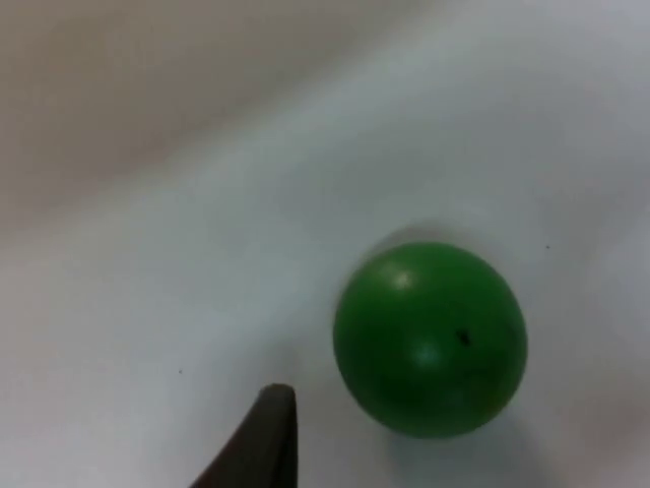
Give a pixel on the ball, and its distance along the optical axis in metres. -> 432,339, 0.123 meters
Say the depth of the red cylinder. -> No red cylinder visible
